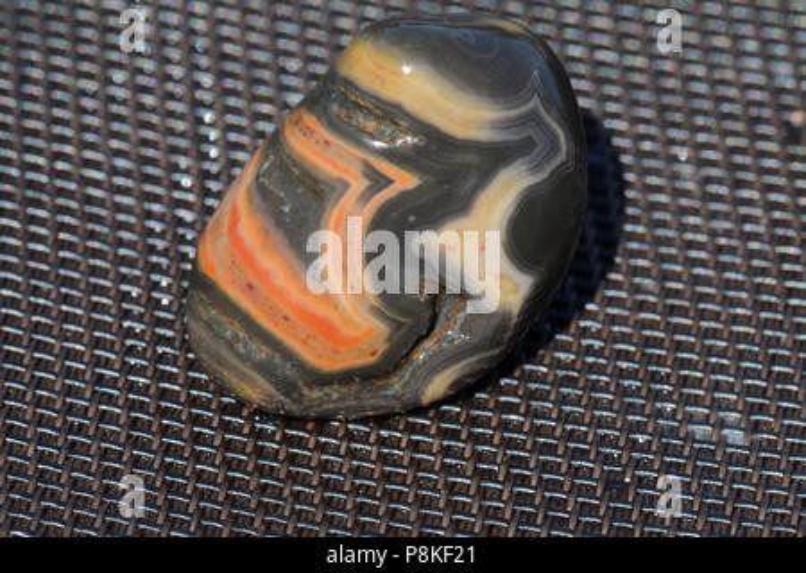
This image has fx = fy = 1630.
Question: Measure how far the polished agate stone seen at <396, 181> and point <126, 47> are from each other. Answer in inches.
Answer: 2.0

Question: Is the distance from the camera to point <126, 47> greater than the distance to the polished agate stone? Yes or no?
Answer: Yes

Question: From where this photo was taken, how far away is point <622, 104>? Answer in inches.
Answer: 6.5

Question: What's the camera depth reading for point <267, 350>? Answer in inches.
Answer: 5.4

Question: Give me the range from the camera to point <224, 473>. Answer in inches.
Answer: 5.7

